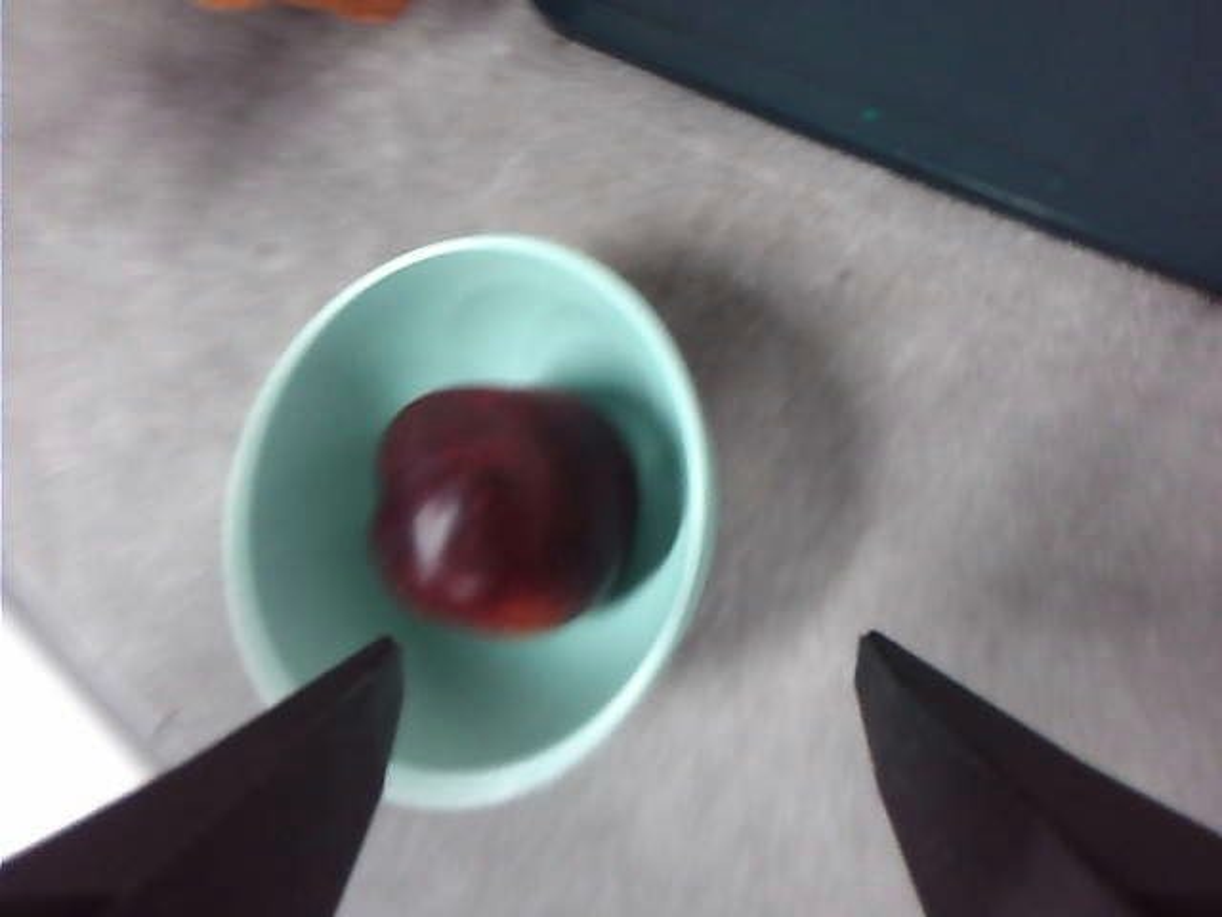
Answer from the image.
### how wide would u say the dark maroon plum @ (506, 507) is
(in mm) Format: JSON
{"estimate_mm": 59}

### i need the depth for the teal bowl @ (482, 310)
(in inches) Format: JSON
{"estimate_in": 8.6}

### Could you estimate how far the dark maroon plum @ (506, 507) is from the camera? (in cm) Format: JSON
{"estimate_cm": 18.2}

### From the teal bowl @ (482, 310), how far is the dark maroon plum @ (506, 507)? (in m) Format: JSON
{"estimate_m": 0.060}

